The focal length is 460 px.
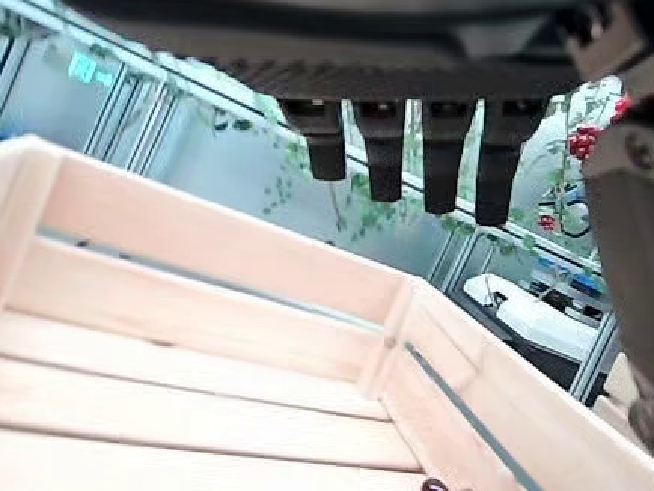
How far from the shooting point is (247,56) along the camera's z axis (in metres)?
0.064

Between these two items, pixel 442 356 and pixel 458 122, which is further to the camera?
pixel 442 356

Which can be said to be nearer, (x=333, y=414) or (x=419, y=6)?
(x=419, y=6)

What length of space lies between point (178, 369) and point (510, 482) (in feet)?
0.858

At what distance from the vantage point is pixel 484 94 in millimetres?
71

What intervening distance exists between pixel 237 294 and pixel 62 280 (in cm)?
12.8

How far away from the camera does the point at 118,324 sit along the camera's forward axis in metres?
0.406

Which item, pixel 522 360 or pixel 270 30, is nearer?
pixel 270 30

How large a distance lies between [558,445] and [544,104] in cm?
23.7

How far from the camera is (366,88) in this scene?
0.074m

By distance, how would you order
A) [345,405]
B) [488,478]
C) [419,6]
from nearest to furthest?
[419,6] < [488,478] < [345,405]

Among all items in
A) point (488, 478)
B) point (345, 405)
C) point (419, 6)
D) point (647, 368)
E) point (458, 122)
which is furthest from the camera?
point (345, 405)

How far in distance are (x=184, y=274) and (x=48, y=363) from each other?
0.111m

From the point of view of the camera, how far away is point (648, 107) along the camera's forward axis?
5.6cm

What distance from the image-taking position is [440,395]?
371 millimetres

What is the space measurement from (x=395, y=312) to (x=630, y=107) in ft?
1.360

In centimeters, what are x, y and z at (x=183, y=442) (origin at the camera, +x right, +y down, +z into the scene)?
(-9.1, 12.7, 31.8)

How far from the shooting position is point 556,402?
0.880 ft

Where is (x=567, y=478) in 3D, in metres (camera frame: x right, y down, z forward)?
(0.139, 0.135, 0.246)

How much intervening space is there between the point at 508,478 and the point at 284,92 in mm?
299

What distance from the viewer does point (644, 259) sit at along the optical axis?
64 mm

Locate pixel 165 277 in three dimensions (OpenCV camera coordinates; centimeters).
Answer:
(-13.2, 2.7, 41.3)

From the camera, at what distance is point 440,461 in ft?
1.140
